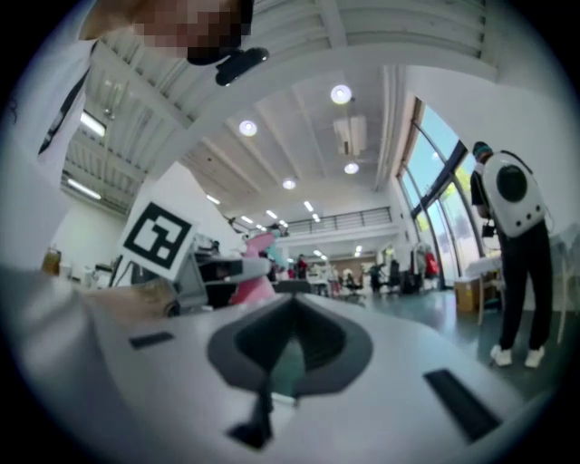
Give me the depth of the surface at 201,230. Report lengths in meters. ~3.42 m
Out of the bottle at 256,271 and the surface at 333,262, which is closer in? the bottle at 256,271
Depth check: is the surface at 244,195 in front of the surface at 360,174 from the camera's point of view? no
I need the actual distance from the bottle at 256,271 to the surface at 333,262, not the on-screen one. Report lengths in meters. ~7.21 m
Find the depth of the surface at 292,245. Report lengths in meters. ~6.55 m
depth from camera for the surface at 332,158
Report lengths in meters. ~5.66 m
